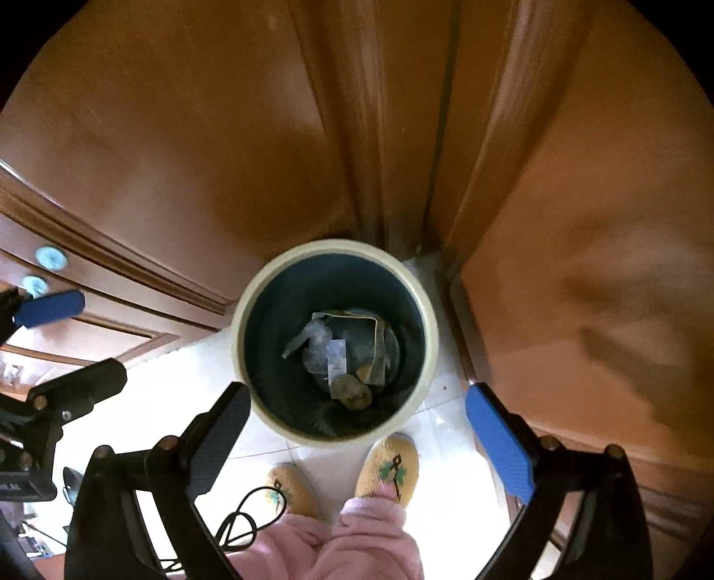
Input: Tell me the distance from the viewpoint to the spot at [482, 464]. (in meters)
Output: ~0.403 meters
Input: At what distance from the camera does the slippers @ [388, 469] appear in meters?
Output: ~0.404 meters
Input: The spot at [505, 156] — depth in meters?
Output: ~0.128 meters
Input: Which has more distance from the camera: the spot at [508, 473] or the tiled floor @ [179, 370]?
Output: the tiled floor @ [179, 370]
Input: What's the distance from my viewpoint to the spot at [162, 112] in meters?
Output: ~0.097 meters
